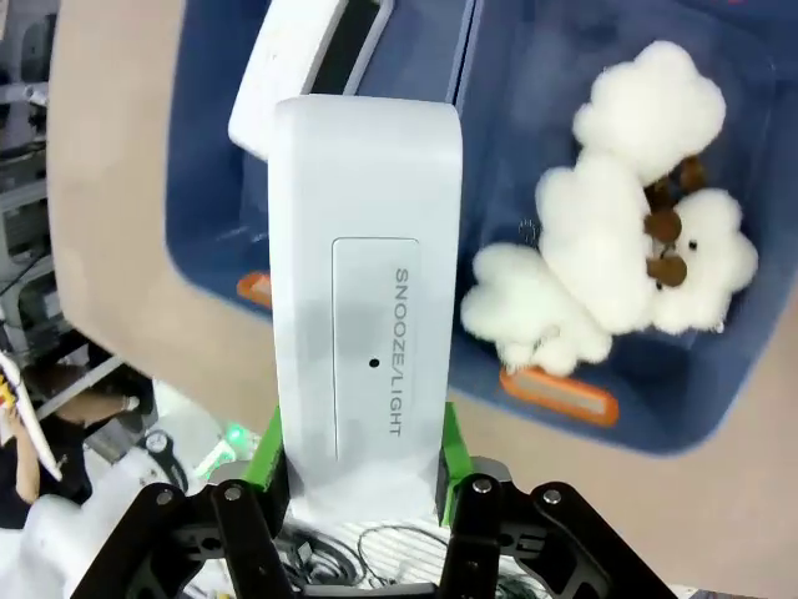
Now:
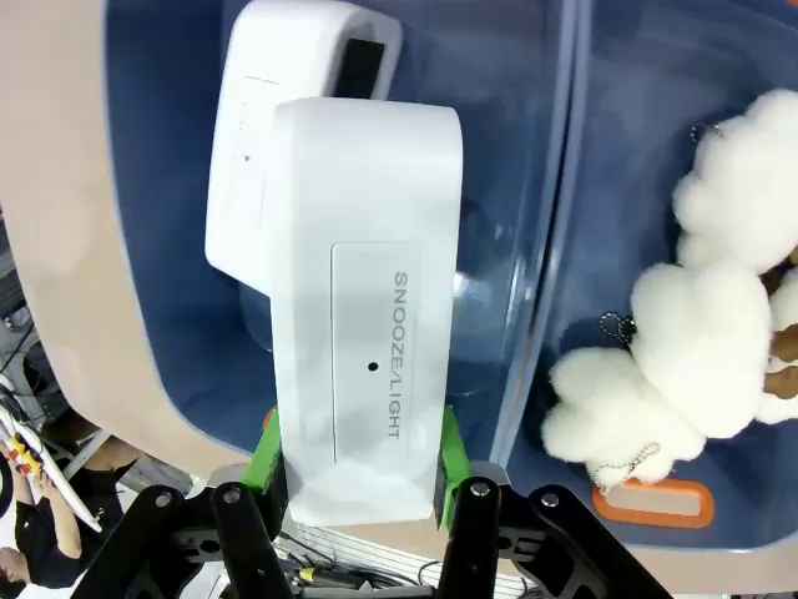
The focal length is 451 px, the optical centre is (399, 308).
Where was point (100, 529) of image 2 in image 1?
[60, 477]
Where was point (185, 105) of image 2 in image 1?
[235, 34]
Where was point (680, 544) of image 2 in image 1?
[581, 432]
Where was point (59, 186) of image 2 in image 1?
[109, 100]
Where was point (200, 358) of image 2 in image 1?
[199, 231]
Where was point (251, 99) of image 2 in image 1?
[285, 21]
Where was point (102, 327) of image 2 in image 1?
[115, 229]
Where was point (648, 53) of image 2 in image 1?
[572, 27]
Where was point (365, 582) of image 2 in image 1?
[306, 545]
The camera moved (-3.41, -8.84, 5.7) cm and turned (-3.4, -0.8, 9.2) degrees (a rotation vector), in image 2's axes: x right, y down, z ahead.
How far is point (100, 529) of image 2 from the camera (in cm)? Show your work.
Match in image 1: (60, 477)
Lens distortion: too large to triangulate
Depth by eye ≈ 150.7 cm
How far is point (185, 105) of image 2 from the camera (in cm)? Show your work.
Match in image 1: (235, 34)
Lens distortion: too large to triangulate
Depth by eye ≈ 21.7 cm
